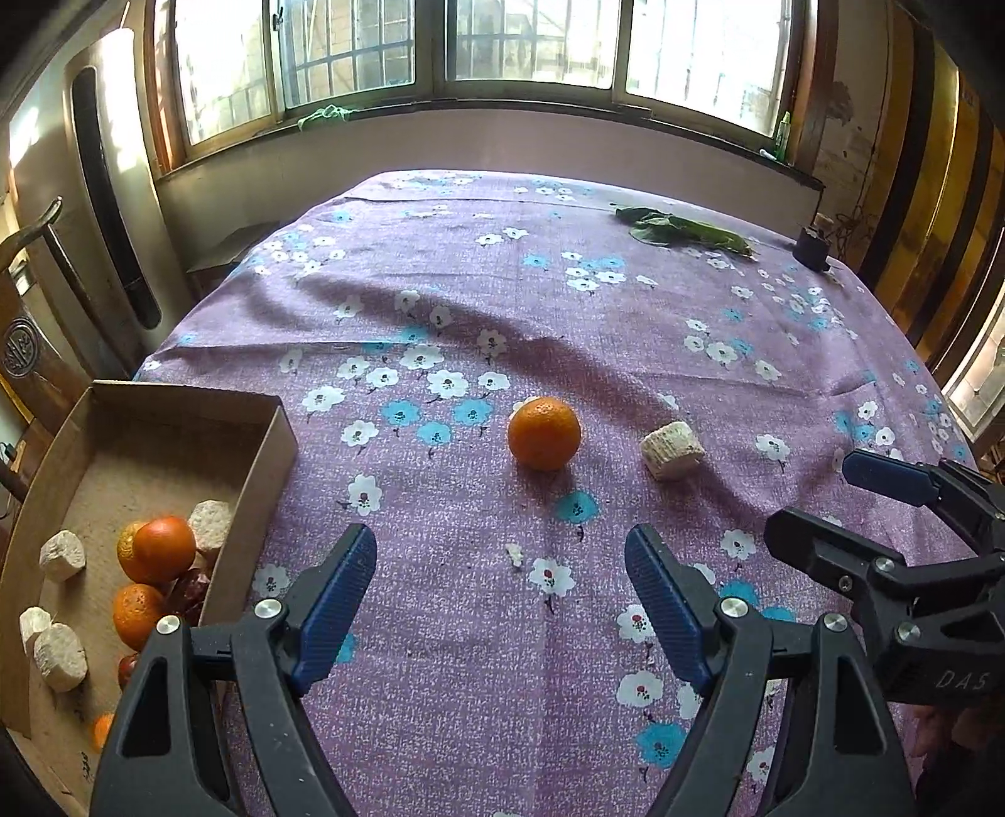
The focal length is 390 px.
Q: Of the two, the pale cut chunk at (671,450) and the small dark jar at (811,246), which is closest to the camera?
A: I'd say the pale cut chunk.
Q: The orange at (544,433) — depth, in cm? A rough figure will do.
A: The depth is 18cm.
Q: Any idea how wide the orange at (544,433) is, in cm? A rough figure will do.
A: About 4cm, judging by the image.
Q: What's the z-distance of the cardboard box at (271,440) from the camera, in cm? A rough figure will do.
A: Somewhere near 16cm.
